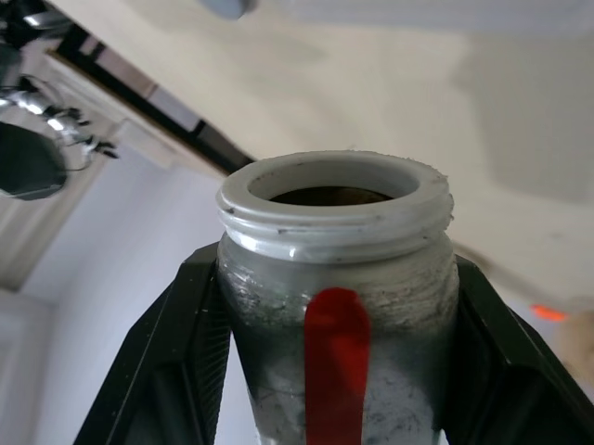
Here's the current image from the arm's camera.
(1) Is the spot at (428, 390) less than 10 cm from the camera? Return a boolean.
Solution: True
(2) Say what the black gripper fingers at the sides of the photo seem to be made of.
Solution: They seem to be made of black plastic or rubber.
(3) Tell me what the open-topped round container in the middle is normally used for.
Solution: Holding or storing things
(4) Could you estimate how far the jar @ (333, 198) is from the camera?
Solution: 7.9 cm.
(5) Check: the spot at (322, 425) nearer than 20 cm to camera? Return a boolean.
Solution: True
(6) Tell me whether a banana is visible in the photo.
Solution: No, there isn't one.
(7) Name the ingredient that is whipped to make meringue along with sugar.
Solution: Egg whites
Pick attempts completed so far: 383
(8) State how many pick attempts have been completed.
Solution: So far, 383 pick attempts have been completed.
